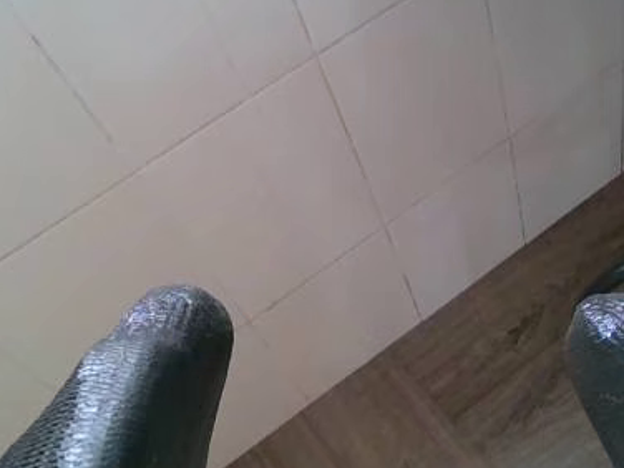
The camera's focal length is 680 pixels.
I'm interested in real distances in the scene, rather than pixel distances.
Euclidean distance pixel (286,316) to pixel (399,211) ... 18.0 cm.
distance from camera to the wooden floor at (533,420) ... 79.2 cm.
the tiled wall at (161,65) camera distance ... 54.7 cm.
